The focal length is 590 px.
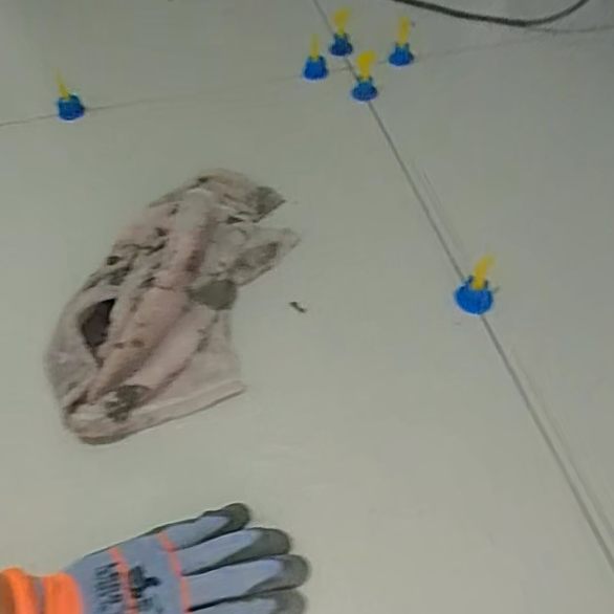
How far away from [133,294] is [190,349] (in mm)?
68

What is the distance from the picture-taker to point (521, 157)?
0.775m

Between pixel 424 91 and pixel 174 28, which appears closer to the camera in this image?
pixel 424 91

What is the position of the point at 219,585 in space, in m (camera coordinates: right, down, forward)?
(-0.054, 0.172, 0.363)

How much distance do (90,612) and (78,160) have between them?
630 millimetres

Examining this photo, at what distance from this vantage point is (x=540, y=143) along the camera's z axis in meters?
0.755

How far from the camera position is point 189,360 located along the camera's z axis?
0.477 meters

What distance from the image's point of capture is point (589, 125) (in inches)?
29.07

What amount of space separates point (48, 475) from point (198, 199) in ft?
0.966

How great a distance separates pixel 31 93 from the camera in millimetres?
1055

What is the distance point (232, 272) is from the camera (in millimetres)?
521

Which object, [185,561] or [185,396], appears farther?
[185,396]

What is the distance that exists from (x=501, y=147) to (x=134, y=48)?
0.646 meters

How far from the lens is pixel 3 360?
21.30 inches

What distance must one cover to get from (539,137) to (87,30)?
0.751 meters

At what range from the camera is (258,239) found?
0.546 meters

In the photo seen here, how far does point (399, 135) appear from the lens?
2.429 ft

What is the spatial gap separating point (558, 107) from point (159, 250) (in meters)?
0.521

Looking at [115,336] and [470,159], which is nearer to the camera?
[115,336]

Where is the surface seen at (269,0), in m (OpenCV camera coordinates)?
(-0.051, -0.416, 0.798)

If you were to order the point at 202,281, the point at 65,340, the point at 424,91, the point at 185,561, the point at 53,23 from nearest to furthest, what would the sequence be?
1. the point at 185,561
2. the point at 65,340
3. the point at 202,281
4. the point at 424,91
5. the point at 53,23

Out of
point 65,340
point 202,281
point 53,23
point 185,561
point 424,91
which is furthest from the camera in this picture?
point 53,23

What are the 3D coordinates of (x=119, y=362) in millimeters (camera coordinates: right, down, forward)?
(-150, 44, 470)
